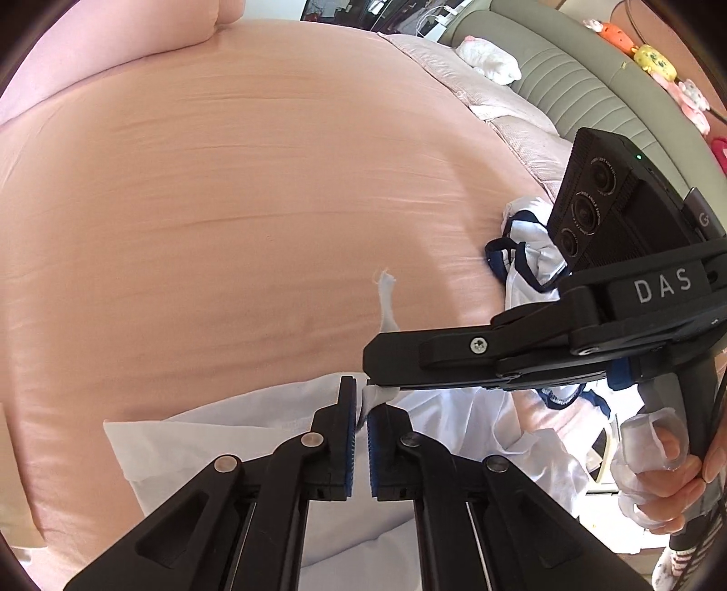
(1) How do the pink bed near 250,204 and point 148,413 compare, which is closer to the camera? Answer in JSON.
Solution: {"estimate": "point 148,413"}
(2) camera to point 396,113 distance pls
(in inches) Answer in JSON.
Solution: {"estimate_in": 16.6}
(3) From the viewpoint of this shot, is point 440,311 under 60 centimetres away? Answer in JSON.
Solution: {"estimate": true}
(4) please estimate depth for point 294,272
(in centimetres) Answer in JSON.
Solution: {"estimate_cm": 23.5}
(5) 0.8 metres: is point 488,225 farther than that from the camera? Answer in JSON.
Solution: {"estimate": false}
